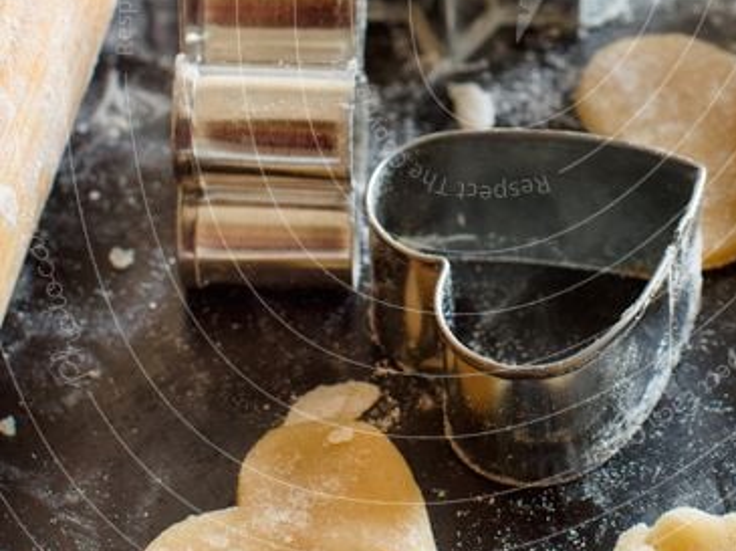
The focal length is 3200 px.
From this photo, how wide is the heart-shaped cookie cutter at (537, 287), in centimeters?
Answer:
4.3
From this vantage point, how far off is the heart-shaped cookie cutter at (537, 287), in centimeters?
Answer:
39.6
